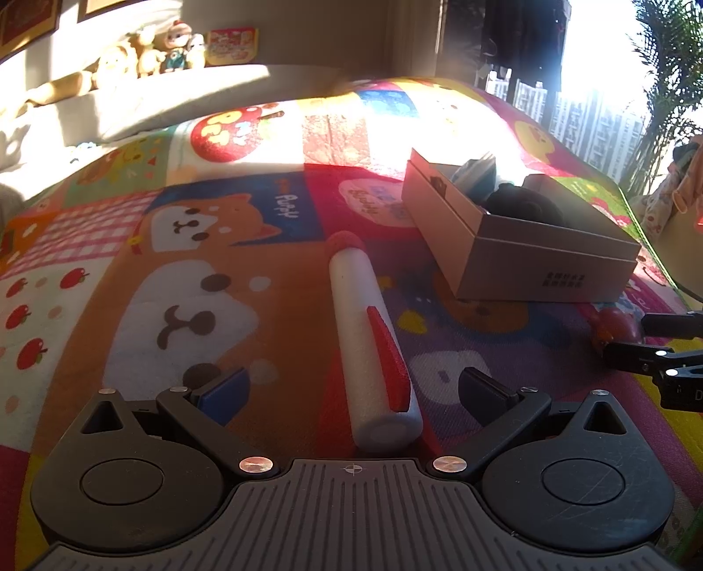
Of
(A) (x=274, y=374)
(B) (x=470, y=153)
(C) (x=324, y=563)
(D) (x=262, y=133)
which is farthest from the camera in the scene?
(B) (x=470, y=153)

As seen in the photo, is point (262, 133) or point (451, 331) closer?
point (451, 331)

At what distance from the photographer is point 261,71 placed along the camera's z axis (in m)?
1.158

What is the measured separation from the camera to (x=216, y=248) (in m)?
0.260

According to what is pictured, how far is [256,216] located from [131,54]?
1.632 metres

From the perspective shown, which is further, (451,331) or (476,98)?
(476,98)

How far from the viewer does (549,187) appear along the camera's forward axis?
35.4 centimetres

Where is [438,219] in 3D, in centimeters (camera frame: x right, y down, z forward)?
(7.3, -5.9, 26.6)

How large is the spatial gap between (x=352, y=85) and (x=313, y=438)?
120.6cm

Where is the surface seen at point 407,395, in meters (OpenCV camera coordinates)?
(0.019, 0.037, 0.111)

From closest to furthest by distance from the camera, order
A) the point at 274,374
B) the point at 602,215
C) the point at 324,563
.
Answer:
the point at 324,563
the point at 274,374
the point at 602,215

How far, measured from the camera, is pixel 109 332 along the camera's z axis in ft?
0.552

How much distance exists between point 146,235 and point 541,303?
1.189ft

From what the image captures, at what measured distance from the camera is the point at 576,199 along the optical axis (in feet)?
1.013

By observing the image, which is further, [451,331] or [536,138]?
[536,138]

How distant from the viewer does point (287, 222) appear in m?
0.306

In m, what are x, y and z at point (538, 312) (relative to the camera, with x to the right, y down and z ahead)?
(0.148, 0.019, 0.231)

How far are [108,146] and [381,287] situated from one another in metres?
1.326

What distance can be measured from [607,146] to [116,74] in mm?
3242

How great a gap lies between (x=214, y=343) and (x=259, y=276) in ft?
0.233

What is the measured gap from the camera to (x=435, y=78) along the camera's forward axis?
2.076ft

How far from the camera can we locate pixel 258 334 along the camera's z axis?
18.6 cm

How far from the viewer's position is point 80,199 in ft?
1.154
